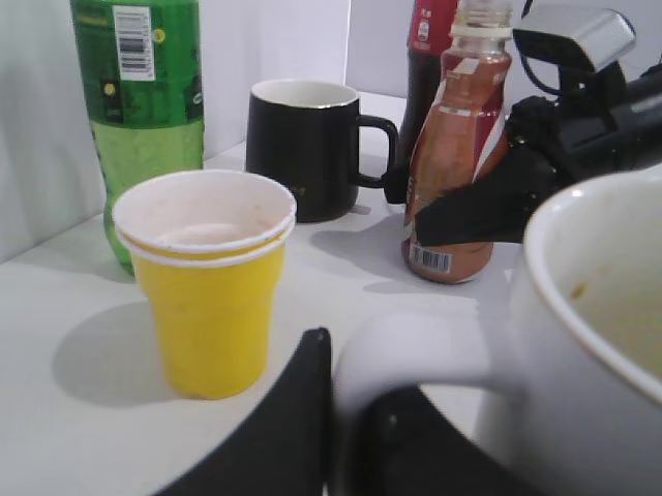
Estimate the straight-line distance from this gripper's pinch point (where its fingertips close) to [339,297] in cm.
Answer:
17.7

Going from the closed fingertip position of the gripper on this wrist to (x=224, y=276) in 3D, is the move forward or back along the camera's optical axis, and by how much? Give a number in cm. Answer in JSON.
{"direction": "forward", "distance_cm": 6.7}

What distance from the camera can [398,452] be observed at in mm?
71

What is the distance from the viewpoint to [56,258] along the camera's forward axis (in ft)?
1.02

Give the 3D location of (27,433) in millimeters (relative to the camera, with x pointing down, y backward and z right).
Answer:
(81, -204, -121)

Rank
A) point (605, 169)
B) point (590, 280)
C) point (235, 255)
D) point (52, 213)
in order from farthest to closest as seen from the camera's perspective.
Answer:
point (52, 213)
point (605, 169)
point (235, 255)
point (590, 280)

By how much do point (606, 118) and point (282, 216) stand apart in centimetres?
18.4

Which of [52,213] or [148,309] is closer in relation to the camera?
[148,309]

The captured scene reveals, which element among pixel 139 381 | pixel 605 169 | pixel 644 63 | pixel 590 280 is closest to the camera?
pixel 590 280

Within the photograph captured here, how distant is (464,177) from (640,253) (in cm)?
17.9

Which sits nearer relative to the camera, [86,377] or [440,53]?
[86,377]

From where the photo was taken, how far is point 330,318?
0.913ft

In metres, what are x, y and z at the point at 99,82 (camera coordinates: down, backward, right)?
(-0.070, -0.242, -0.109)

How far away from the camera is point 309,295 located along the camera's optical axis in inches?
11.70

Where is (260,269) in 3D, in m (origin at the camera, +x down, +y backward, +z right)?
(0.015, -0.196, -0.028)

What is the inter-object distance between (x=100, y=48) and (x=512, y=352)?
0.23 metres

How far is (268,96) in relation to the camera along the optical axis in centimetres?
38.3

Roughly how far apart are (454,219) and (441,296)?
48mm

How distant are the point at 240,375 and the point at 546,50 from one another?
23.2cm

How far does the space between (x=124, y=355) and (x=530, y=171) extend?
227 mm

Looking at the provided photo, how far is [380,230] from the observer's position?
373 millimetres

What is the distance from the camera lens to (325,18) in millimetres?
640

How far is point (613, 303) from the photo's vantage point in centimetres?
11.4

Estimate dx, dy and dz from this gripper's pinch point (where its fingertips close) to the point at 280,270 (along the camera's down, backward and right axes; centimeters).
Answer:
(-1.8, -9.6, -2.4)

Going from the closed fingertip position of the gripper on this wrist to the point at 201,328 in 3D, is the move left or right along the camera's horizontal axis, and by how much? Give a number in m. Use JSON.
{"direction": "left", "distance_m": 0.054}

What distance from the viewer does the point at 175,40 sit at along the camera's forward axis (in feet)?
0.80

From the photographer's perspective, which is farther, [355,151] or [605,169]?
[355,151]
